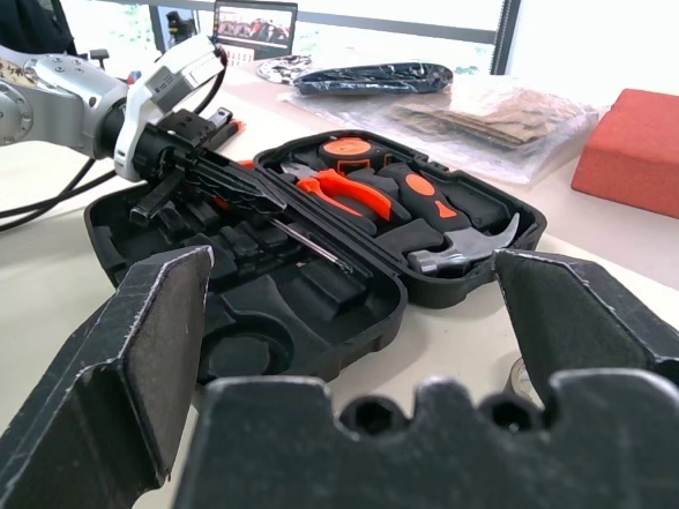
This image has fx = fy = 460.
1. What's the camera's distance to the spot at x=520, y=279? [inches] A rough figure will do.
4 inches
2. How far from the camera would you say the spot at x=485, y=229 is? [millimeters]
340 millimeters
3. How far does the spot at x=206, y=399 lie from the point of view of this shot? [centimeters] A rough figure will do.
5 centimeters
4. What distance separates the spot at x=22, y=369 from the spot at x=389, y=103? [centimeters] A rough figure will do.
53 centimeters
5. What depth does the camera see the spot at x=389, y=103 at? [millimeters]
627 millimeters
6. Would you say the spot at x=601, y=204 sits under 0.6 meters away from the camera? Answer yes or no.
Yes
